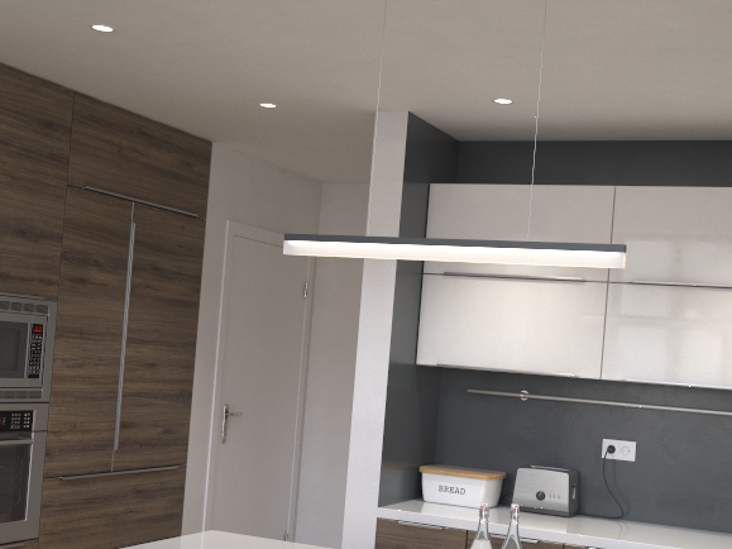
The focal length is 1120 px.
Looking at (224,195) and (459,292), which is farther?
(224,195)

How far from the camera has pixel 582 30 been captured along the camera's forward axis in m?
3.40

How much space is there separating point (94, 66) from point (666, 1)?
2304 millimetres

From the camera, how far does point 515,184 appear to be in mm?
5107

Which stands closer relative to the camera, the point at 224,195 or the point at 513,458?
the point at 513,458

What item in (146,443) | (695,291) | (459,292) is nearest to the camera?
(695,291)

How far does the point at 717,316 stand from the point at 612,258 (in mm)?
1685

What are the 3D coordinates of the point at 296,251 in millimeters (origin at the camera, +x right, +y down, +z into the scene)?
(-199, -66, 3261)

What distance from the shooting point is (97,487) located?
16.7 ft

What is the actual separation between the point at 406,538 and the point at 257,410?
197 centimetres

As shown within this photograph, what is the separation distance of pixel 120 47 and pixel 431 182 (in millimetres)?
1500

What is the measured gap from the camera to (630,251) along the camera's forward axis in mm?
4529

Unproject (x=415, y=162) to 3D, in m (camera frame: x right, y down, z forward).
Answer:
(0.21, -0.47, 4.80)

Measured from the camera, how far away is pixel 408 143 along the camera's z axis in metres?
4.73

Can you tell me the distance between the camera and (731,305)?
433 cm

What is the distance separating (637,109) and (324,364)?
9.93ft

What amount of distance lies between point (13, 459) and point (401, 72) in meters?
7.70

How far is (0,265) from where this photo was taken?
4.53 meters

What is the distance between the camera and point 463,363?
479cm

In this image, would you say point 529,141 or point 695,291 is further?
point 529,141

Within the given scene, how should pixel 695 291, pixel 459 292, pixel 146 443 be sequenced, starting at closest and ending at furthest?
1. pixel 695 291
2. pixel 459 292
3. pixel 146 443

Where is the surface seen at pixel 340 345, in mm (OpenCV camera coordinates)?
(-151, 431, 6751)

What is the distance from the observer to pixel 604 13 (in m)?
3.22
